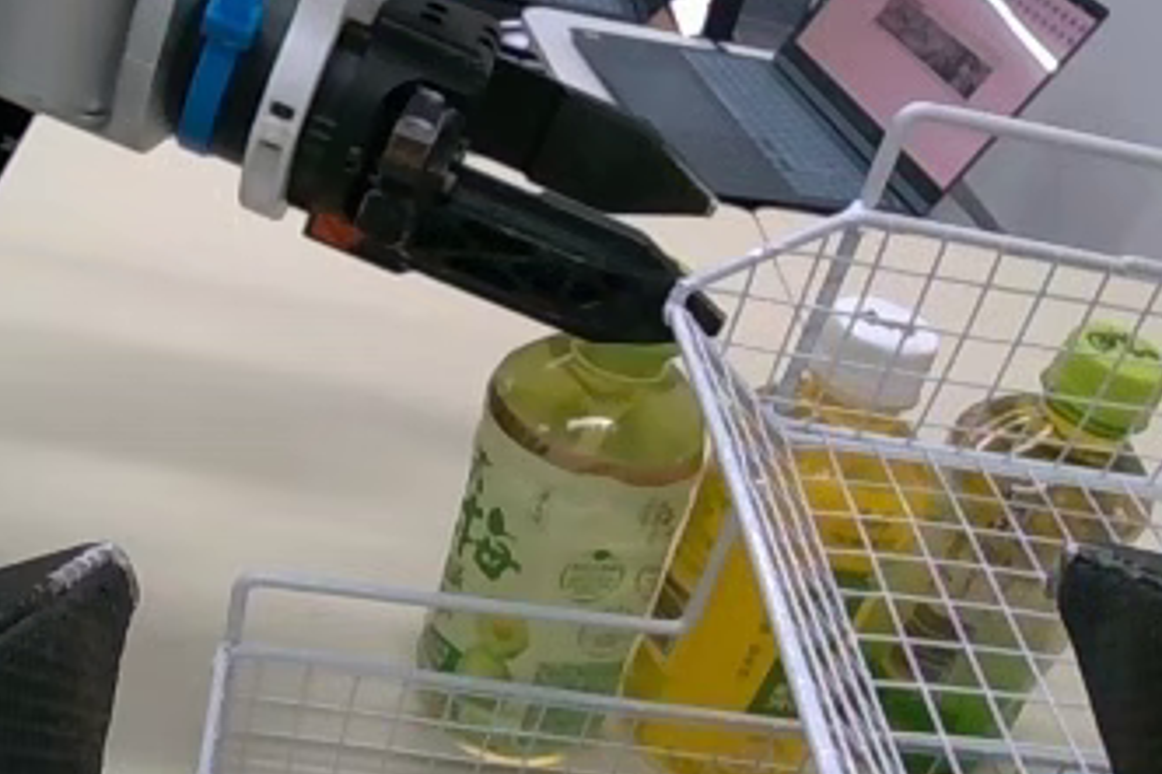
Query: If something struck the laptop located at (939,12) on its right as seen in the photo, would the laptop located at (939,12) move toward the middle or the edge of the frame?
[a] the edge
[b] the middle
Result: [b]
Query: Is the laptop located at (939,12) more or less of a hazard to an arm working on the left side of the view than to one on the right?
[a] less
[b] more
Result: [a]
